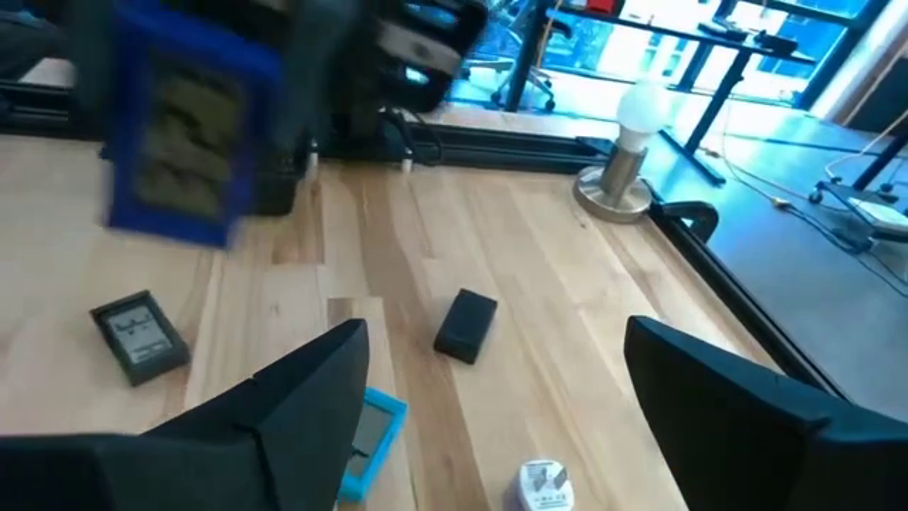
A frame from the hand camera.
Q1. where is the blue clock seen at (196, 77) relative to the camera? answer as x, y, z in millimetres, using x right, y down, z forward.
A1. (-67, -44, 114)

